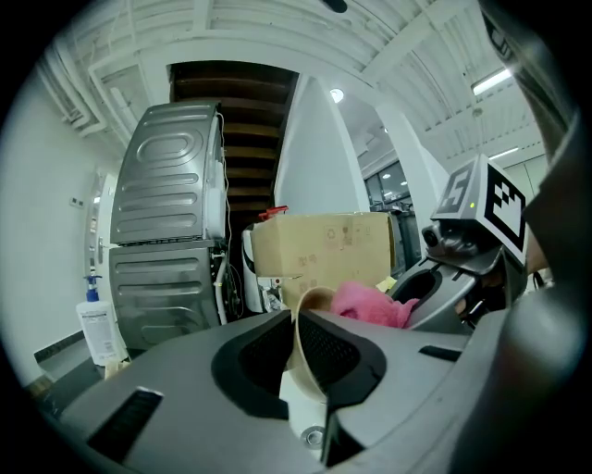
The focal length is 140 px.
How far would I have to move to get from the spot at (243, 210) to the cloth @ (373, 304) in a straight line, in cm? Just the number.
215.0
How far would I have to move to get from the spot at (312, 136) to the spot at (187, 166) in a straight line, in cm? Just the number.
109.9
How far would I have to move to get from the spot at (318, 160) to the spot at (180, 205) in a straight line, in cm? Just the number.
105.7
How far would I have to move to get from the spot at (237, 176) to the spot at (393, 170) in a straight line, in cm? Just the number.
527.5
I want the one farther from the camera, the cloth @ (373, 304) or the spot at (312, 136).
spot at (312, 136)
Along the viewing direction, how far away is the spot at (180, 205), in cm? Just the number.
47.1
Need the closer of the spot at (187, 166) and the spot at (393, 170) to the camera.
spot at (187, 166)
How much greater is the camera distance to the spot at (243, 210) than to the spot at (237, 176), in cm? Just the number.
40.4
